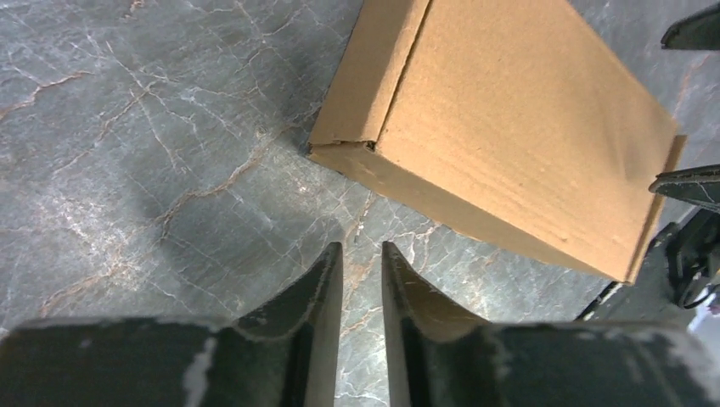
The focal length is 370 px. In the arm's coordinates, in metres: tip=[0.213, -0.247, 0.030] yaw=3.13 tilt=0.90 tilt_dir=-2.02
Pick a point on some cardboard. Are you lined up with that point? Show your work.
Cardboard: pixel (491, 120)
Spot straight below the gripper: (340, 241)
Offset right in the picture ≈ 0.037 m
Offset up in the picture ≈ 0.049 m
Picture right, in the arm's axes = (cos(yaw), sin(yaw)) = (cos(3.13), sin(3.13)) = (-1.000, 0.012)
Picture up, in the arm's axes = (-sin(yaw), cos(yaw)) = (-0.012, -1.000)
Move = offset right * picture right + offset up * picture up = 0.037 * (-1.000, 0.012) + 0.049 * (-0.012, -1.000) = (-0.038, -0.049) m
Target = tip + move = (0.213, -0.247) + (-0.038, -0.049) = (0.175, -0.296) m
Distance to move = sqrt((-0.038)^2 + (-0.049)^2) = 0.062 m
Lined up (within 0.02 m)? 0.062 >= 0.02, so no
